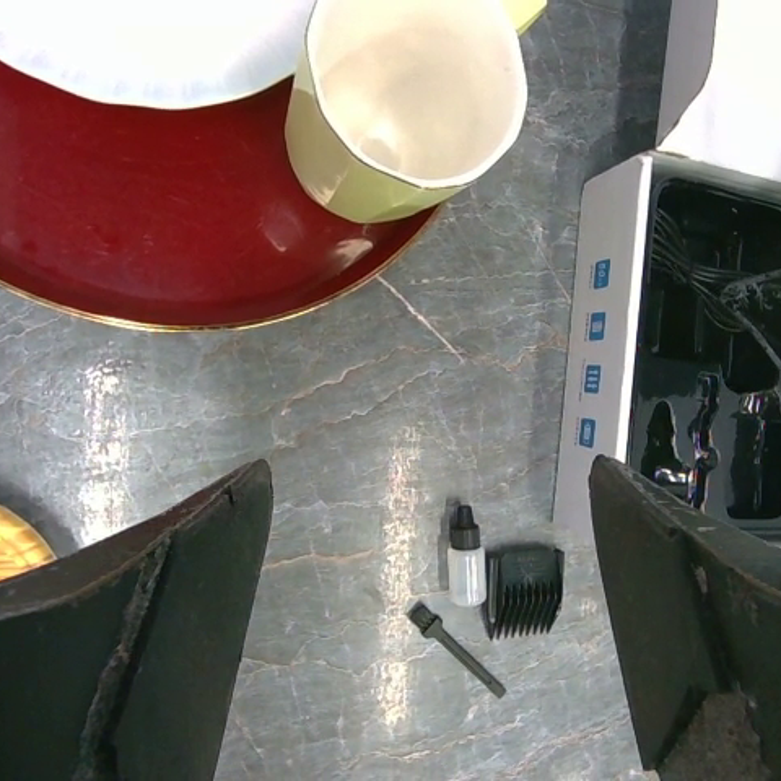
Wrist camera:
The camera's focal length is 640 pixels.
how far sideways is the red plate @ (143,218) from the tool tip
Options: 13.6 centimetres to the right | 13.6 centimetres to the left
13.6 centimetres to the left
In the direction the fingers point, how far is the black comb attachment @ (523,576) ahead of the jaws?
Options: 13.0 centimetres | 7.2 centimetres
7.2 centimetres
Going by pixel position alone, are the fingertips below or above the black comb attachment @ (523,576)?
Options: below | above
above
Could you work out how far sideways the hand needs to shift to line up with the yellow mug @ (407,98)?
1.1 centimetres to the left
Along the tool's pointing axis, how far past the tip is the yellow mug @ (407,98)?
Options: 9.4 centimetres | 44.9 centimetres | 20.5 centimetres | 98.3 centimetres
20.5 centimetres
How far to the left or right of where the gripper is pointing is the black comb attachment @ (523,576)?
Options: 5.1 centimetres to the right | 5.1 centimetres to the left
5.1 centimetres to the right
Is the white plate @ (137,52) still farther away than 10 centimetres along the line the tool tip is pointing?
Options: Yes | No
Yes
